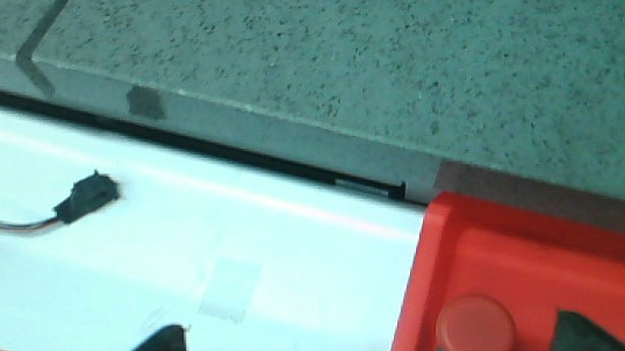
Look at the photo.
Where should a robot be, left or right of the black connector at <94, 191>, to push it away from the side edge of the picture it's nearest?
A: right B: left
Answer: B
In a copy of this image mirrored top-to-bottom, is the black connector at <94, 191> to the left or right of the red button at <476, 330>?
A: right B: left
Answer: B
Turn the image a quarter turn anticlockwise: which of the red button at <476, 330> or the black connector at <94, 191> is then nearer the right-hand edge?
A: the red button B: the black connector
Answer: A
